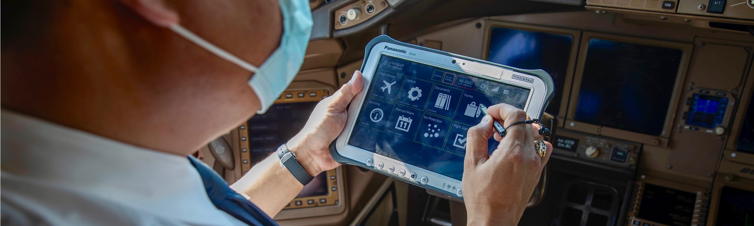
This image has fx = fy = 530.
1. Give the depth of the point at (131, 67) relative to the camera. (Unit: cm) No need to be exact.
The camera is 41 centimeters from the point at (131, 67).
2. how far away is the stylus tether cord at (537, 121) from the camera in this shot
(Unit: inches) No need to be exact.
It's roughly 25 inches from the lens.
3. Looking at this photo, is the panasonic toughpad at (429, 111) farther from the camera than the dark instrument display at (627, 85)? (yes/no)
No
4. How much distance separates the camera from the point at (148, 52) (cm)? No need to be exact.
Around 41 centimeters.
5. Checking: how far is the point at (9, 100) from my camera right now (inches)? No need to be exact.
About 16 inches.
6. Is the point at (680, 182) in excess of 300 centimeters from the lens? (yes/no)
No
